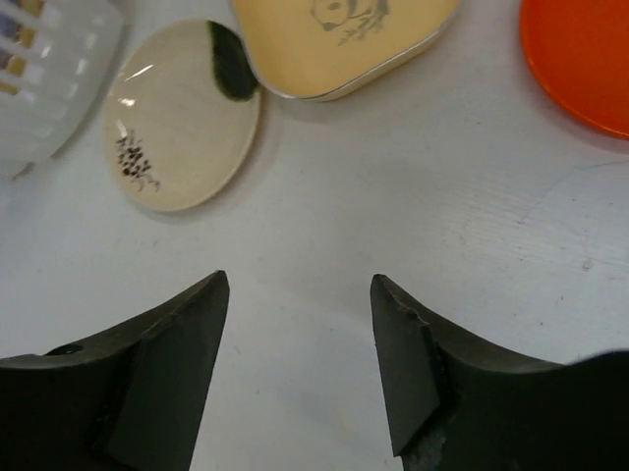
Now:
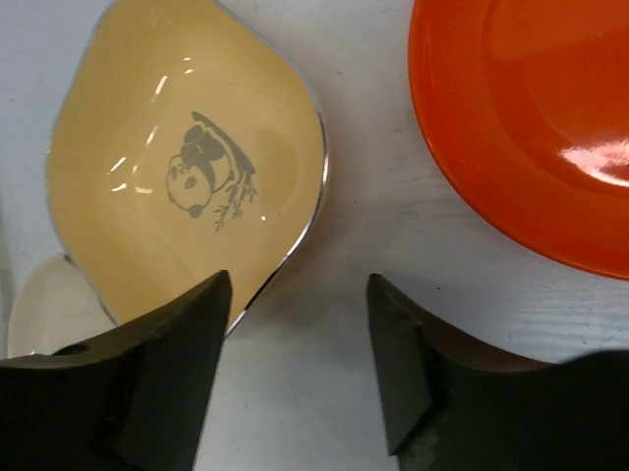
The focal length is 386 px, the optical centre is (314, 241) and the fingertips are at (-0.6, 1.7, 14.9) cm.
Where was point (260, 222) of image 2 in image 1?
[376, 48]
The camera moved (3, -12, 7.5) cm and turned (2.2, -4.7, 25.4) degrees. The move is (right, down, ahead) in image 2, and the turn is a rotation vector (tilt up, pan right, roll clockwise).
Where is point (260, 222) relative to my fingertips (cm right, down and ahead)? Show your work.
In image 1: (376, 48)
Lens distortion: small
Corrected for the turn = (376, 48) rotated by (-2.2, 4.7, -25.4) degrees = (321, 50)
Disparity in y = 50 - 222 = -172 px
Pixels from centre = 50 - 241 = -191 px
Depth = (focal length × move down - pixels from centre × move ahead) / disparity = (386 × (-12) - (-191) × 7.5) / (-172) = (-4632 - (-1432.5)) / (-172) = -3199.5 / (-172) = 18.6 cm
Right of the camera = (x - centre x) × depth / focal length = (260 - 314) × 18.6 / 386 = -2.6 cm
Down from the camera = (y - centre y) × depth / focal length = (222 - 241) × 18.6 / 386 = -0.9 cm
Offset = (right, down, depth) - fingertips = (-2.6, -0.9, 18.6) - (-0.6, 1.7, 14.9) = (-2.0, -2.6, 3.7) cm
If I closed now, would that point be between the fingertips? no
